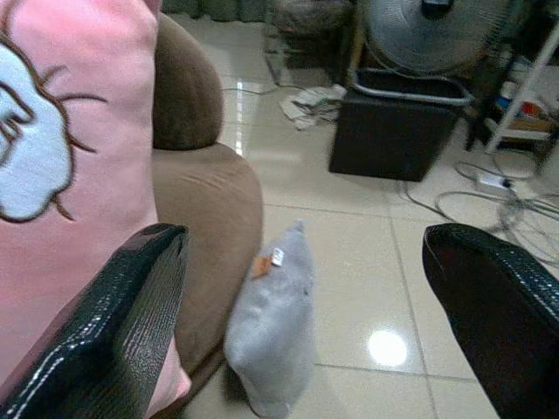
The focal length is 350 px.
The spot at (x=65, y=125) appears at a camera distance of 186 mm.
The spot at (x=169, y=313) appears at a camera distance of 88 mm.
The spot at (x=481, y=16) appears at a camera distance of 1041 mm.
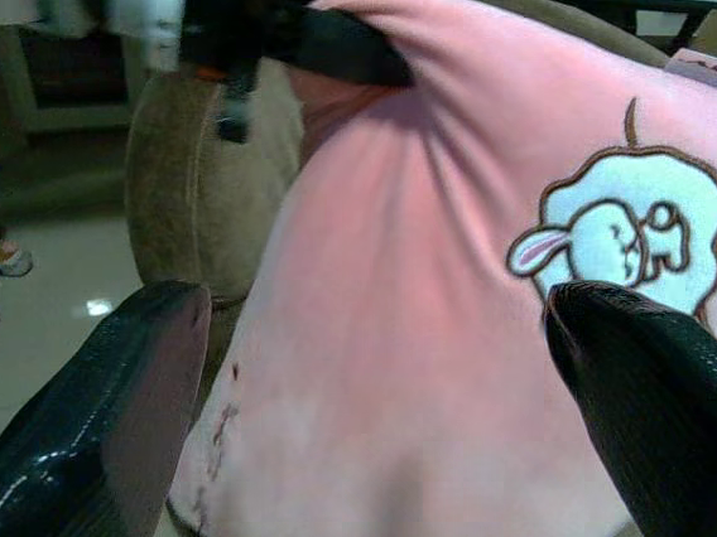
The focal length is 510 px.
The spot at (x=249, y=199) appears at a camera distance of 605 mm.
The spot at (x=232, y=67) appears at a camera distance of 250 mm.
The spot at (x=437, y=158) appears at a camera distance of 267 mm.
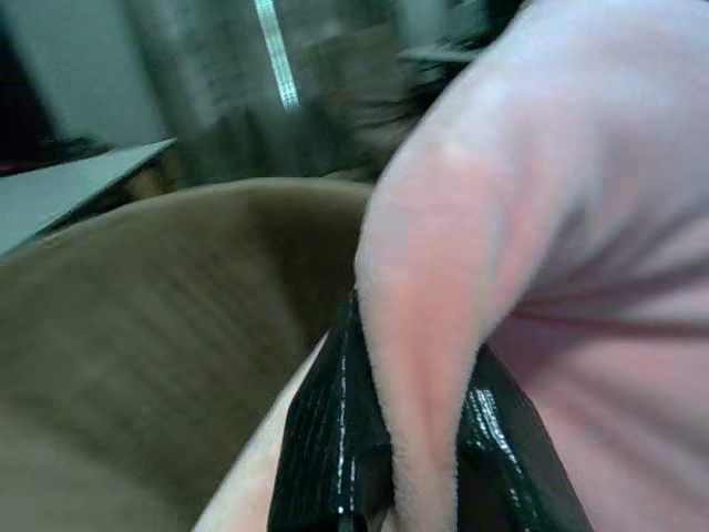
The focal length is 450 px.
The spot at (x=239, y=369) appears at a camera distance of 674 mm.
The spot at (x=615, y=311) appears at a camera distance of 100 mm.
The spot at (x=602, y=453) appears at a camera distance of 98 mm.
